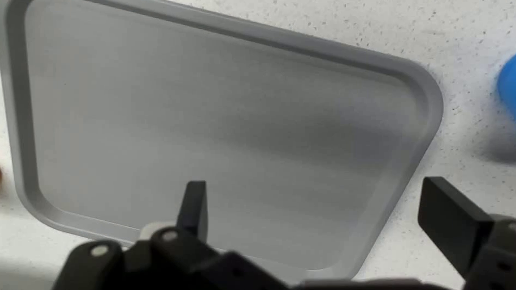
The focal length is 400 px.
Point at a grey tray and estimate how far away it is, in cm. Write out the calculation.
Pixel: (166, 93)
Edges: (3, 88), (404, 186)
Span in pixels = √((404 − 3)² + (186 − 88)²) = 413 px
Physical span ≈ 41.1 cm
Distance = focal length × physical span ÷ span in pixels = 400 × 41.1 ÷ 413 = 39.8 cm
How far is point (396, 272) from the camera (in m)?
0.486
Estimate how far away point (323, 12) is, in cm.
33.8
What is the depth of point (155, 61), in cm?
37.7
